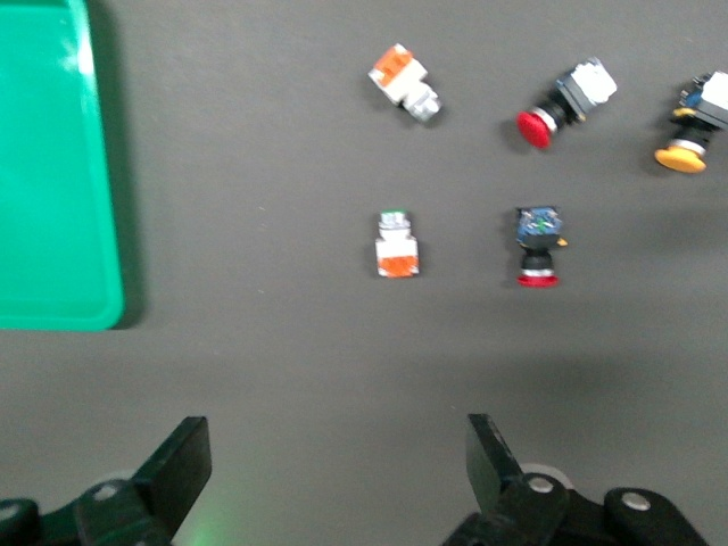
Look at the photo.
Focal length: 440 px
Prompt: Tell me how much farther the gripper must advance to line up with the yellow-capped button.
Response: 9.4 in

Prompt: What's the vertical misalignment between the gripper heading and the yellow-capped button, seen in the wrist cam?
Response: up: 5.8 in

Prompt: If the gripper were to line up with the yellow-capped button, would it shift left or right?
Response: right

